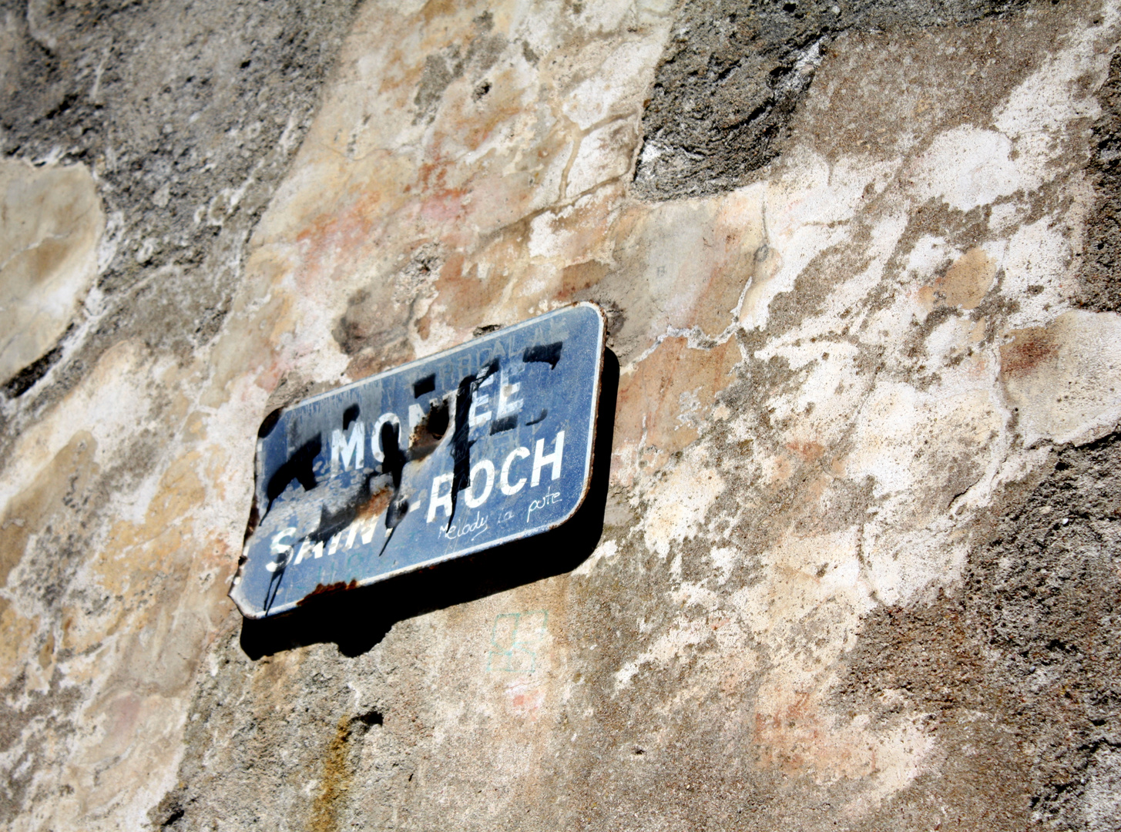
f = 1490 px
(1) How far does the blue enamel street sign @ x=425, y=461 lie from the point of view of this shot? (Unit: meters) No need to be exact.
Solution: about 1.8 meters
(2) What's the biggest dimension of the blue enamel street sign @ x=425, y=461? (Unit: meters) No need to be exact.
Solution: about 0.5 meters
